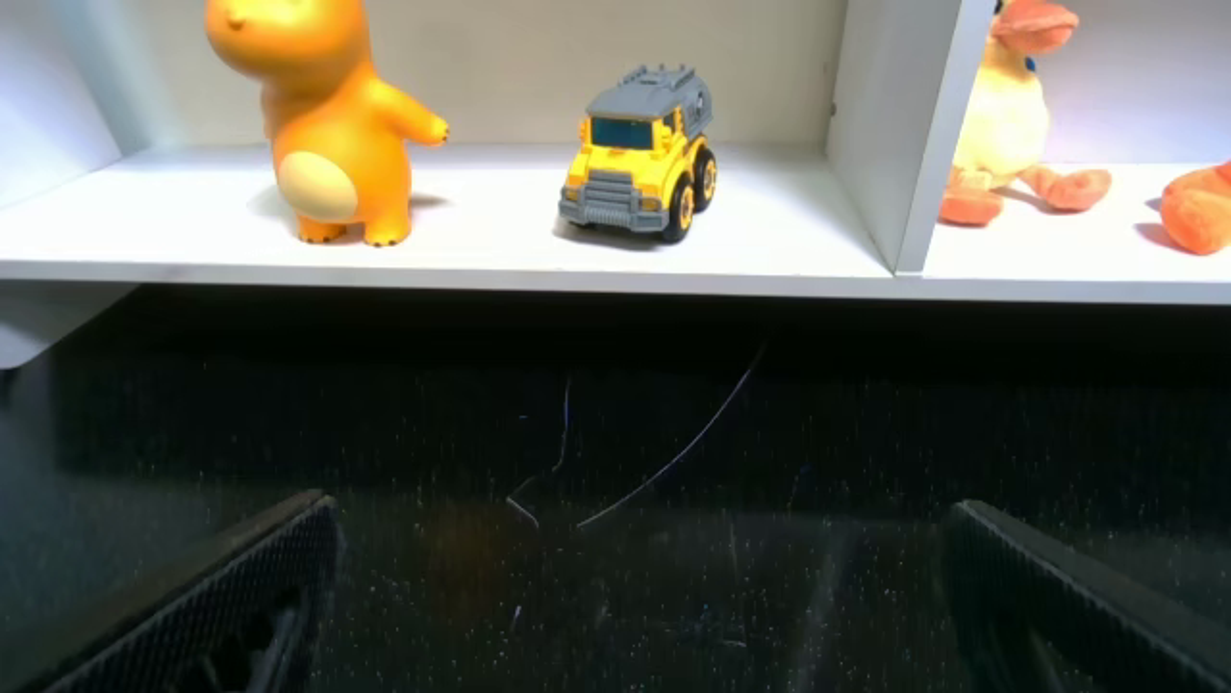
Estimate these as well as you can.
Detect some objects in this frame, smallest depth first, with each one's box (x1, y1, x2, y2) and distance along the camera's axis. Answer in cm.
1. orange dinosaur figurine: [1162, 162, 1231, 254], 27.8 cm
2. yellow toy truck: [560, 65, 717, 243], 29.1 cm
3. orange dinosaur figurine: [206, 0, 448, 246], 29.5 cm
4. plush duck toy: [941, 0, 1110, 227], 31.8 cm

